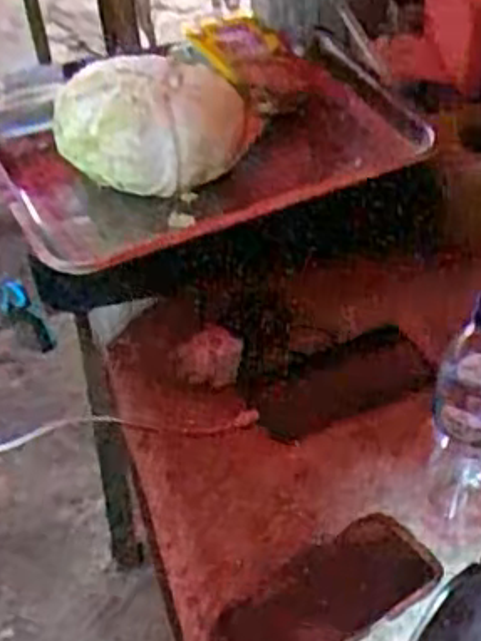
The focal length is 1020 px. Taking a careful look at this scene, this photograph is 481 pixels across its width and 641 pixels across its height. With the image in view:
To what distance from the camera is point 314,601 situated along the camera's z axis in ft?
2.435

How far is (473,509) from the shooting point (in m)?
0.786

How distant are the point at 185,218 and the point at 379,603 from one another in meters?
0.388

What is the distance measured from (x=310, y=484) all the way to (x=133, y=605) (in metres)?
1.012

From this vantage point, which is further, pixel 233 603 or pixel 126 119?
pixel 126 119

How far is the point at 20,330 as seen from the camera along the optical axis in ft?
7.361

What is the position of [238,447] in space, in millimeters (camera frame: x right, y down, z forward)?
(-2, 108, 854)

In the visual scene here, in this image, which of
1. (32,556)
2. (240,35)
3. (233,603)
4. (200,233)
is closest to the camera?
(233,603)

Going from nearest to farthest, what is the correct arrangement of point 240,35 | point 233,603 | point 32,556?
point 233,603, point 240,35, point 32,556

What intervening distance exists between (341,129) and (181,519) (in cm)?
41.1

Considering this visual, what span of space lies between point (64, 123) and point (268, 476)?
394 millimetres

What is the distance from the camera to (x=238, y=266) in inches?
36.37

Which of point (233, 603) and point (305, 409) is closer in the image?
point (233, 603)

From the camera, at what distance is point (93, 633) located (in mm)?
1767

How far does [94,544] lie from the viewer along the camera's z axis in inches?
70.79

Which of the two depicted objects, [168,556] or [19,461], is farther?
[19,461]

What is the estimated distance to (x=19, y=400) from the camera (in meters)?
2.294

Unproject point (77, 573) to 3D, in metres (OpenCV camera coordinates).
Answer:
(-0.292, 0.453, 1.800)

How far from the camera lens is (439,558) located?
2.566 feet

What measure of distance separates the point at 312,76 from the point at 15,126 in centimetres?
29.7

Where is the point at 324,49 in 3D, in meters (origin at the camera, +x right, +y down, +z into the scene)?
(0.090, -0.284, 1.111)

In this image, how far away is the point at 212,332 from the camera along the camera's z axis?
36.17 inches

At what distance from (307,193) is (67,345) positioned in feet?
4.376
